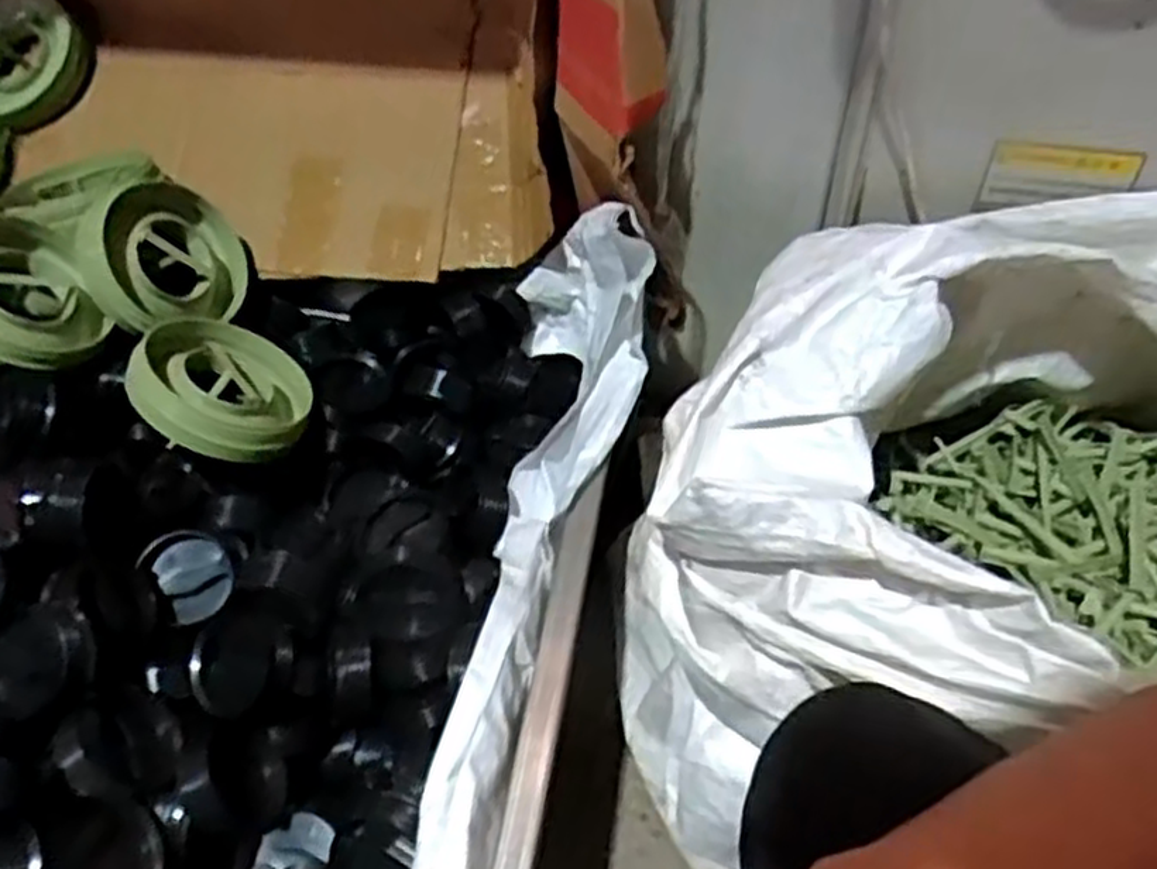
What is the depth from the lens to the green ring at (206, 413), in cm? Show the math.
Edges: (124, 389), (313, 389)
Actual size across the view ≈ 14.6 cm
Size in the image = 313 - 124 = 189 px
Focal length ≈ 970 px
Distance from the camera = focal length * actual size / size in the image = 970 * 14.6 / 189 = 74.9 cm
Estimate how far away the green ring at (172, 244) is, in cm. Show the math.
Edges: (74, 253), (248, 254)
Actual size across the view ≈ 14.8 cm
Size in the image = sqrt((248 - 74)^2 + (254 - 253)^2) = 174 px
Distance from the camera = focal length * actual size / size in the image = 970 * 14.8 / 174 = 82.5 cm
